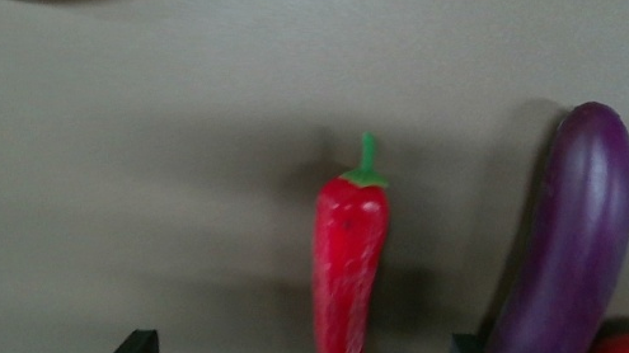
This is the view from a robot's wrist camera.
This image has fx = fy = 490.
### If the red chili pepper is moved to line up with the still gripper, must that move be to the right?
no

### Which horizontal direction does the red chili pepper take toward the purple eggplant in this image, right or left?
right

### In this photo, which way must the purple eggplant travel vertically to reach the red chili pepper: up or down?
up

